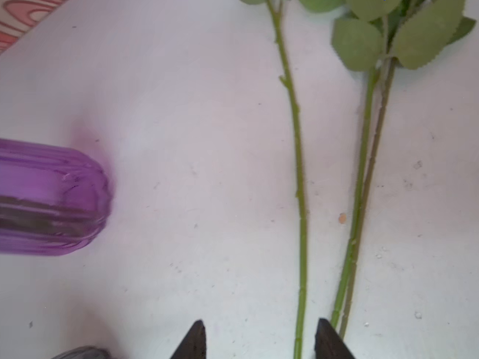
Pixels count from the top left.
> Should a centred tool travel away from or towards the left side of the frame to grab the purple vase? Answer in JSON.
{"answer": "towards"}
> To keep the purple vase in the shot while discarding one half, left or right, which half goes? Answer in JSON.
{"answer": "right"}
